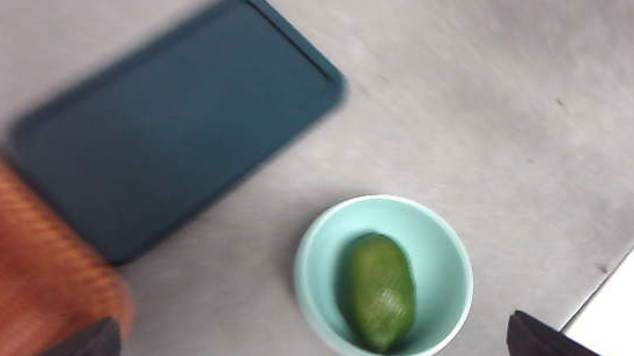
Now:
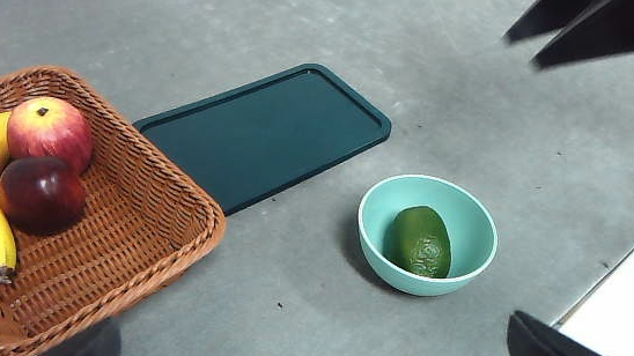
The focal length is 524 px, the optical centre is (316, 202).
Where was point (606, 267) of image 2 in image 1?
[604, 272]
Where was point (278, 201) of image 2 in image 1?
[209, 221]
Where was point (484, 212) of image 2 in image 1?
[457, 247]
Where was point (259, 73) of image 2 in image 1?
[171, 12]
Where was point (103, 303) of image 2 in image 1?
out of view
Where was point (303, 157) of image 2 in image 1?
[235, 151]
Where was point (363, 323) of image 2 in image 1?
out of view
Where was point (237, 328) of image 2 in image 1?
out of view
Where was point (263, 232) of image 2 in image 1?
[189, 274]
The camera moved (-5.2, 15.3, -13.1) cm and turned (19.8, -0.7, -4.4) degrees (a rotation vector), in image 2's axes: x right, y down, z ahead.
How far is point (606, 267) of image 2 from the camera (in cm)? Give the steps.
Same point in image 1: (604, 272)
Lens distortion: small
With the camera's turn undone = (604, 272) rotated by (-19.8, 0.7, 4.4) degrees = (635, 502)
Parallax in y = 502 - 267 = 235 px
Pixels from centre = 502 - 202 = 300 px
Depth = (focal length · move down - pixels from centre · move ahead) / parallax = (524 · 15.3 - 300 · (-13.1)) / 235 = (8017.2 - (-3930)) / 235 = 11947.2 / 235 = 50.8 cm
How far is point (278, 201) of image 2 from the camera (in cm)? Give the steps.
Same point in image 1: (209, 221)
Lens distortion: small
With the camera's turn undone = (209, 221) rotated by (-19.8, 0.7, 4.4) degrees = (200, 403)
Parallax in y = 403 - 201 = 202 px
Pixels from centre = 403 - 202 = 201 px
Depth = (focal length · move down - pixels from centre · move ahead) / parallax = (524 · 15.3 - 201 · (-13.1)) / 202 = (8017.2 - (-2633.1)) / 202 = 10650.3 / 202 = 52.7 cm
